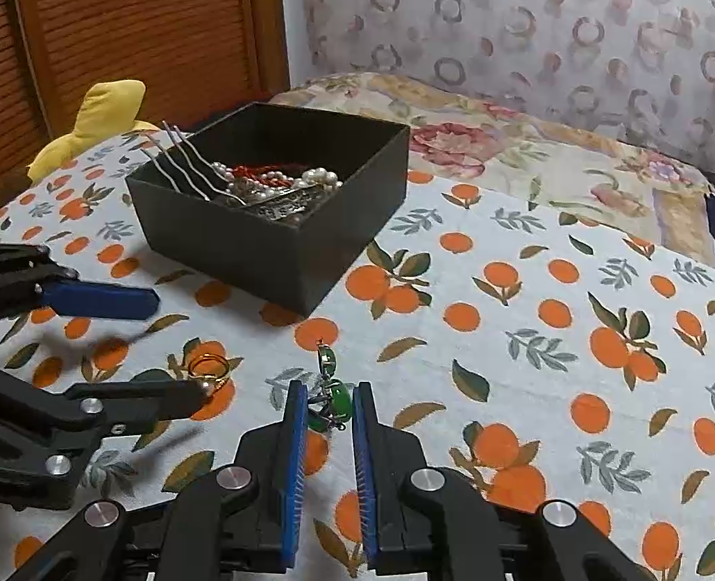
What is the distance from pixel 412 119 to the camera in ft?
3.827

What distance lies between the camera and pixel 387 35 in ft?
6.085

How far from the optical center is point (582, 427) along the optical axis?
16.4cm

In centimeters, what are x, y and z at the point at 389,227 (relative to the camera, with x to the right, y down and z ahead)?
(2.1, -4.0, 27.2)

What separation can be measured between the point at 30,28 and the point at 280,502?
0.961m

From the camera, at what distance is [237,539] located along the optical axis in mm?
65

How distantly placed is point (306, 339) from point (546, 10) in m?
1.968

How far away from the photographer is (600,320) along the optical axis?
0.209 meters

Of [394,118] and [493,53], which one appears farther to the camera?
[493,53]

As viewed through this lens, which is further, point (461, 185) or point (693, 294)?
point (461, 185)

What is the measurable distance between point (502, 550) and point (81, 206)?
1.263 feet

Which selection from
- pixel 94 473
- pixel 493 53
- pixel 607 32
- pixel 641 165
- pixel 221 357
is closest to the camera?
pixel 94 473

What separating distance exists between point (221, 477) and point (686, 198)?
48.39 inches

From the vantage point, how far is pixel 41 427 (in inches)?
4.00

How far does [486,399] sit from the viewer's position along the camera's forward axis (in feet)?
0.586

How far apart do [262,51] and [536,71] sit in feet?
4.060

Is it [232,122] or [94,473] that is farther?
[232,122]

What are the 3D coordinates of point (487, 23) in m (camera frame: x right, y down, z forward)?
(0.614, -1.210, 1.616)

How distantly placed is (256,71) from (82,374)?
51.44 inches

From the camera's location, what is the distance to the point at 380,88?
49.49 inches

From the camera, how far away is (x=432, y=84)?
76.21 inches

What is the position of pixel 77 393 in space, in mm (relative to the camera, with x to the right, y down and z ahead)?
(-92, 35, 116)

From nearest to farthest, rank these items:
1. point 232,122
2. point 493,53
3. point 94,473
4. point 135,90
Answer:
point 94,473
point 232,122
point 135,90
point 493,53
